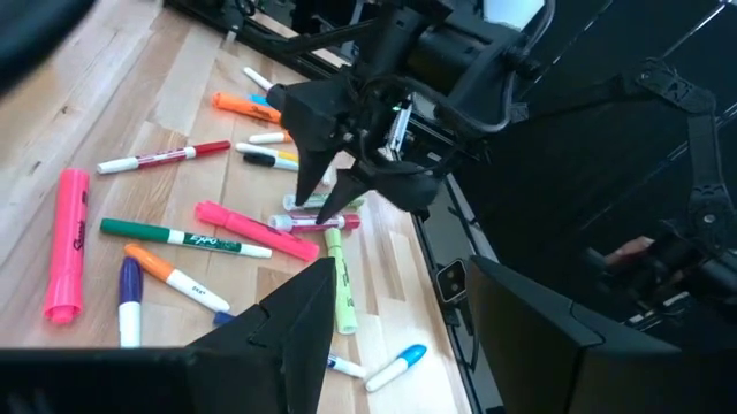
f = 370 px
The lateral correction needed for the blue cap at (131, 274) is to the left.
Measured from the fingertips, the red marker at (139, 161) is 31.9 cm away.
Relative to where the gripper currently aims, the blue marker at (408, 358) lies 2.5 cm right and 20.3 cm down.
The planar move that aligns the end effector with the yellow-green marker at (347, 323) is 3.3 cm left and 15.9 cm down.
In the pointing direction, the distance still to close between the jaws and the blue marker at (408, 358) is 19.5 cm.
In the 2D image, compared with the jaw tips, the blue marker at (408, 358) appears lower.
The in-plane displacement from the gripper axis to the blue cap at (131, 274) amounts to 18.1 cm left and 7.7 cm down.
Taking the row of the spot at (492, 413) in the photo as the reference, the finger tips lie above it.
